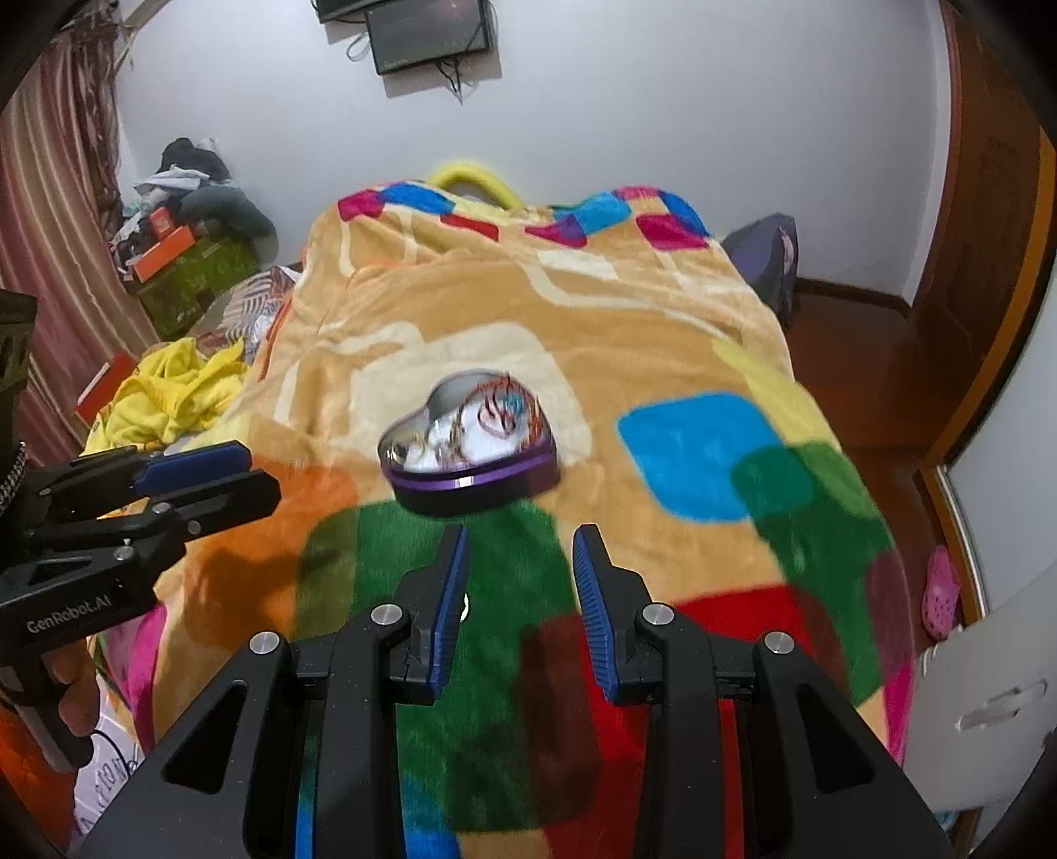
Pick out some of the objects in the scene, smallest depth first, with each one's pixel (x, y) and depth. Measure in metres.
1. heart-shaped tin box: [479, 440]; 0.238 m
2. colorful patterned blanket: [682, 425]; 0.244 m
3. dark gray bag: [765, 252]; 1.079 m
4. green box: [178, 295]; 1.162 m
5. yellow curved tube: [451, 174]; 1.234 m

